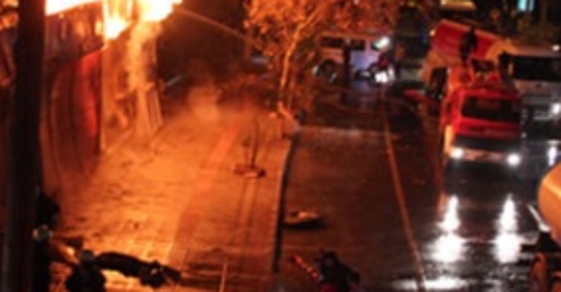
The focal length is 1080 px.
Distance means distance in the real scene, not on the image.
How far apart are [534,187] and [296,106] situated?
6773mm

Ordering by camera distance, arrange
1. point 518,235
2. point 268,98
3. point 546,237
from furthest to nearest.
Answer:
point 268,98 > point 518,235 > point 546,237

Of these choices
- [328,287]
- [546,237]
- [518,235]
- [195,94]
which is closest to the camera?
[328,287]

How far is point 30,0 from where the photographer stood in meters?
8.57

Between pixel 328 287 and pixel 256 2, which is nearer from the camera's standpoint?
pixel 328 287

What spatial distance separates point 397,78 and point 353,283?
27.0 meters

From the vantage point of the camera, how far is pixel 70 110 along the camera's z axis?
69.0ft

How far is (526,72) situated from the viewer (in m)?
32.4

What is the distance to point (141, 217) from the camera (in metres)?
19.5

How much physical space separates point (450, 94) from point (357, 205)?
639cm

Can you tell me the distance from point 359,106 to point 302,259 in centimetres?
1641

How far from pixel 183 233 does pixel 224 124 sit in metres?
10.7

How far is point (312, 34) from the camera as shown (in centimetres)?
2784

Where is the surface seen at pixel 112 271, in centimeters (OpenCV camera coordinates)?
(-254, 188, 1621)

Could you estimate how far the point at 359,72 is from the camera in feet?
123

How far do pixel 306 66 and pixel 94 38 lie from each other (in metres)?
8.46

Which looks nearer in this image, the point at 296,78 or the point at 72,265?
the point at 72,265

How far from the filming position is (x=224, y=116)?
30.3m

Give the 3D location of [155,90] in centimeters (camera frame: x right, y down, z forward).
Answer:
(-328, -146, 2821)

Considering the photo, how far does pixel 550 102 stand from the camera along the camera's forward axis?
32.2 metres

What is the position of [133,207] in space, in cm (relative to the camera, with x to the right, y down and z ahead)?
(-275, 115, 2013)

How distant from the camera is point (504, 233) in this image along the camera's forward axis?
2036cm

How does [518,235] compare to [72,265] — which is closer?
[72,265]
